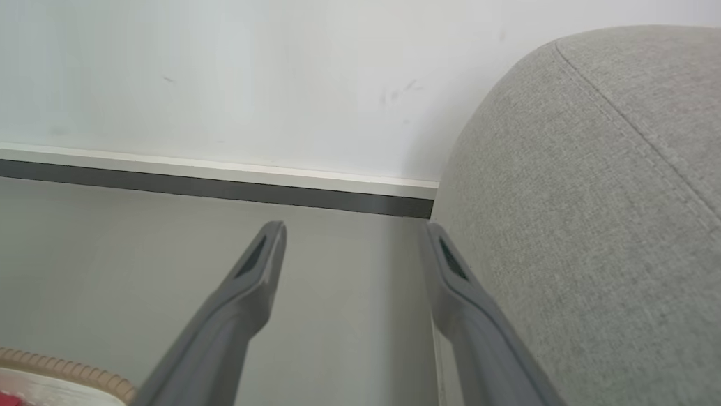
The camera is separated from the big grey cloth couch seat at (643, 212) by 4.8in.
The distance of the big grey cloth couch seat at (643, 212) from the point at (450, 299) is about 3.8in.
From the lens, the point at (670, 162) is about 5.0in away.
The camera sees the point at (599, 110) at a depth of 6.4in.
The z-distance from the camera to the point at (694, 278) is 3.9in.
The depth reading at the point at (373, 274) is 18.3in.
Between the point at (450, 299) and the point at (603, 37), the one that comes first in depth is the point at (450, 299).
